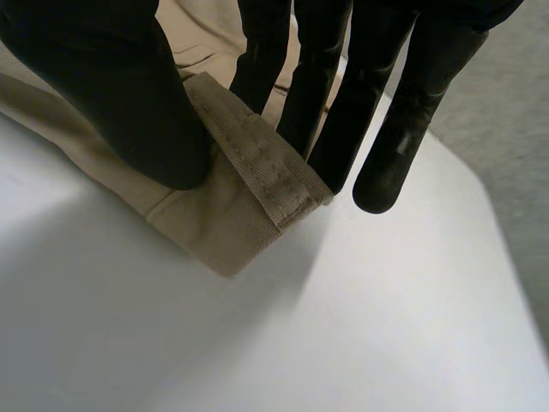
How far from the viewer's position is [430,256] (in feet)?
1.247

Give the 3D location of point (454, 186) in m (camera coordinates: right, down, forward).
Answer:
(0.294, -0.027, 0.541)

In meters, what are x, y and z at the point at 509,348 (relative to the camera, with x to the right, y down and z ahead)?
(0.276, 0.168, 0.387)

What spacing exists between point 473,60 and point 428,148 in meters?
0.161

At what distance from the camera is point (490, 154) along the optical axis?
1.993ft

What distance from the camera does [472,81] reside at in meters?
0.565

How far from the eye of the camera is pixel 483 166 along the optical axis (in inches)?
24.41

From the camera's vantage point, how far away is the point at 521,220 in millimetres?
638

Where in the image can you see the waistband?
(257, 163)

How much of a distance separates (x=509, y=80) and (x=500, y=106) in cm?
4.3

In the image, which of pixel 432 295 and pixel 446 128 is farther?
pixel 446 128

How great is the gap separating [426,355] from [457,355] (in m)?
0.051

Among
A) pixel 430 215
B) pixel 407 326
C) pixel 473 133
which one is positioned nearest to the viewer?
pixel 407 326

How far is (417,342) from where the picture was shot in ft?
0.919

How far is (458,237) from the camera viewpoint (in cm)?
45.8

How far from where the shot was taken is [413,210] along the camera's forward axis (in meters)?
0.419

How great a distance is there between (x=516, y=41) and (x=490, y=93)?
0.081 m

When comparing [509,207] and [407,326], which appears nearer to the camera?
[407,326]
